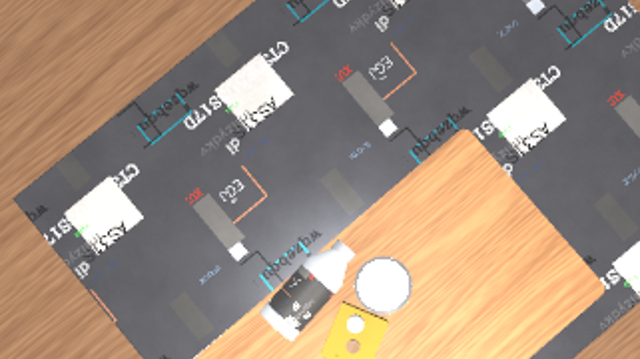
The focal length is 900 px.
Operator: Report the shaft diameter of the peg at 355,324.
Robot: Approximately 0.020 m.
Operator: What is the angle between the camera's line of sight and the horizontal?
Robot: Approximately 83 deg.
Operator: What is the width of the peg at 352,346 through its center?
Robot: Approximately 0.017 m.
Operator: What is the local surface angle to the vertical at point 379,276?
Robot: Approximately 90 deg.
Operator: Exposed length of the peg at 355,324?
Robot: Approximately 0.052 m.
